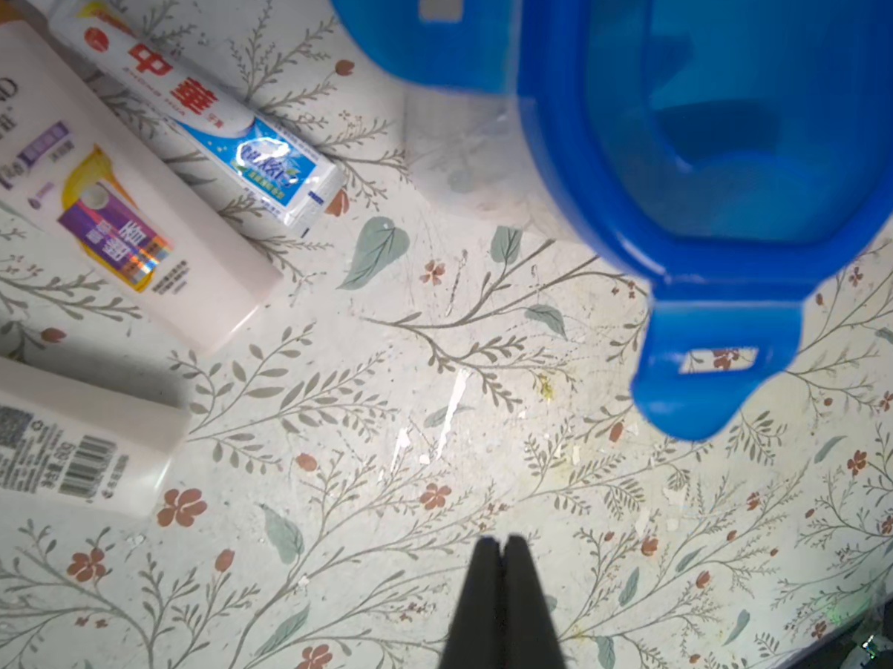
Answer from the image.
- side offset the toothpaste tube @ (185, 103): 9.9 centimetres to the left.
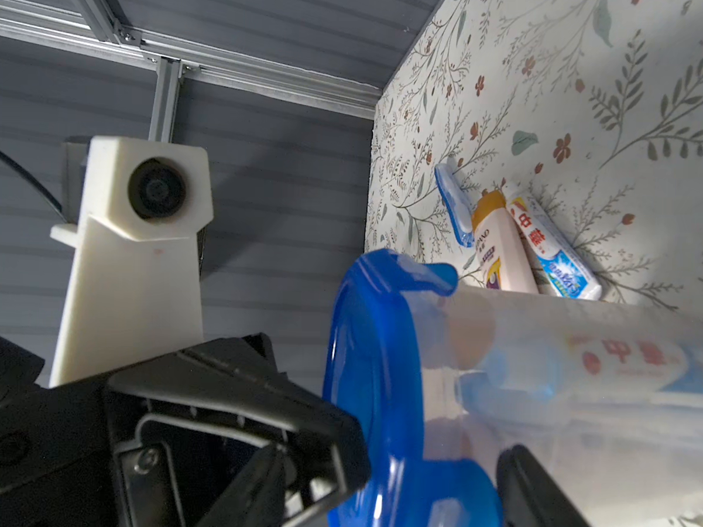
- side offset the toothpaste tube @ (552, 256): 9.1 centimetres to the right.
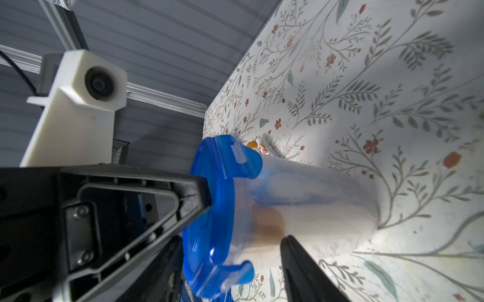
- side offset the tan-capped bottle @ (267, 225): 1.7 centimetres to the right.
